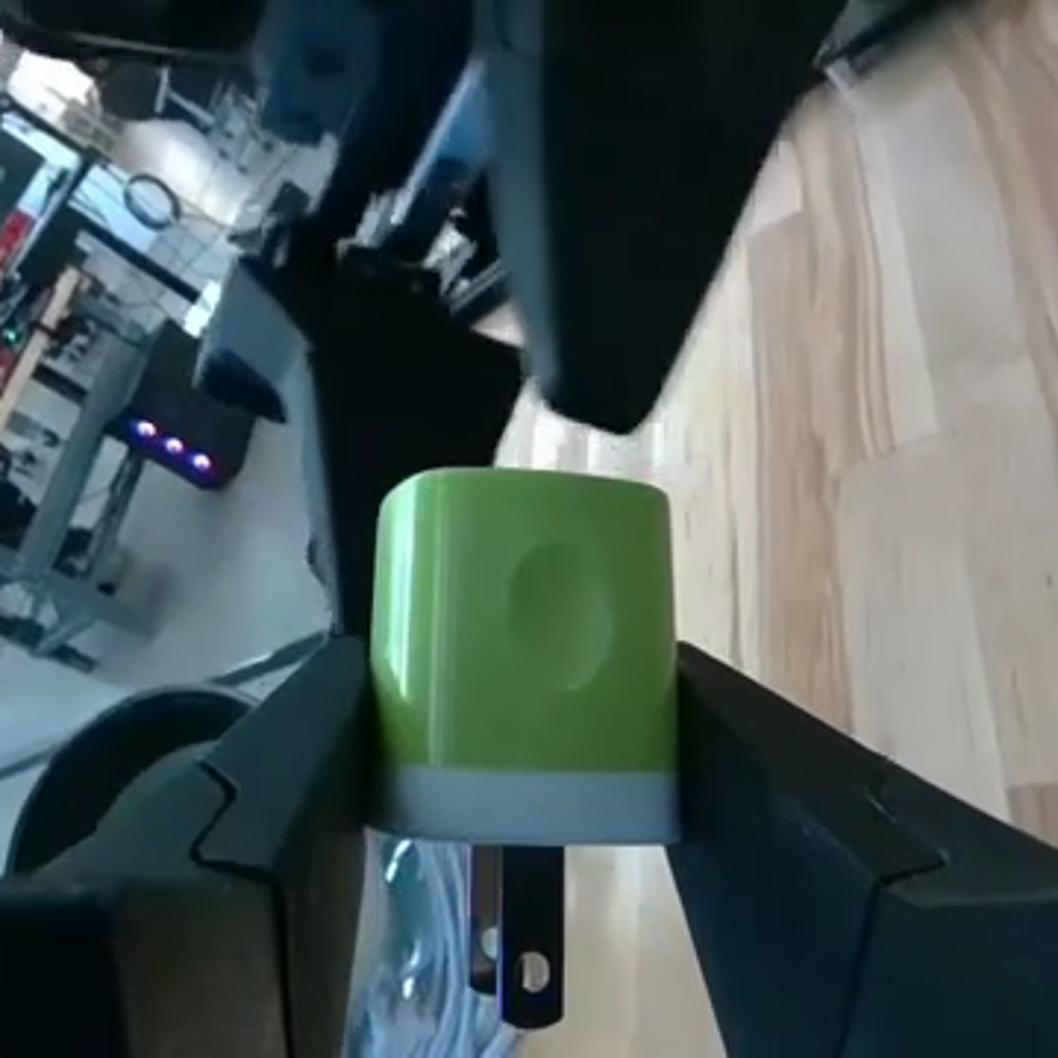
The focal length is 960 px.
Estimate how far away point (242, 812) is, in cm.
6.8
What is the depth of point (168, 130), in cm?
450.4
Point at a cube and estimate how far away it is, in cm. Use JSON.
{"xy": [527, 650], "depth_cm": 9.2}
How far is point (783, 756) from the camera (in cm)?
7.6
